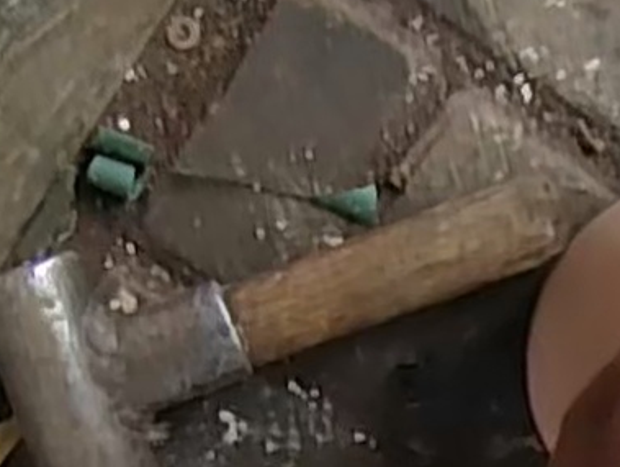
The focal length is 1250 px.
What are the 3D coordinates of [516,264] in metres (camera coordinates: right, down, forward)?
(0.070, 0.011, 0.430)

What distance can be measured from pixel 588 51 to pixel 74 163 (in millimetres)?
187

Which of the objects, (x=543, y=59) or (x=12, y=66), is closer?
(x=12, y=66)

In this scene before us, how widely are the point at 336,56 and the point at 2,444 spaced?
18.7cm

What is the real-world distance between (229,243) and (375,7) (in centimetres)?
9.9

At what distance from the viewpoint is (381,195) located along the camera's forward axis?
451 millimetres

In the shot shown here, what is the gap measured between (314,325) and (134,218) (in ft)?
0.263

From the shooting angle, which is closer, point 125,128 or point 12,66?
point 12,66

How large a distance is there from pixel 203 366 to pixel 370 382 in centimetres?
6.5

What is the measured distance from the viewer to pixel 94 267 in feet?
1.490

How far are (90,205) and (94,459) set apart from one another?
0.095 m

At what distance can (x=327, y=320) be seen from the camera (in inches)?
16.82

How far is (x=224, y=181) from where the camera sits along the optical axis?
45.3cm

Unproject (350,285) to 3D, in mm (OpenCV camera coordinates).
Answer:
(14, 18, 427)

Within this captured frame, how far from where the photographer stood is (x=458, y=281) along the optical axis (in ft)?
1.412

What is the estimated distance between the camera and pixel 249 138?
1.481ft

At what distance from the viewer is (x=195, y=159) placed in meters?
0.453

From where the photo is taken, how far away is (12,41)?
325 millimetres

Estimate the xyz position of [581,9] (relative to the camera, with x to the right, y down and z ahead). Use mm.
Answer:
(95, -78, 449)

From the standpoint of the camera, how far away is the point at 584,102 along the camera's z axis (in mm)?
450
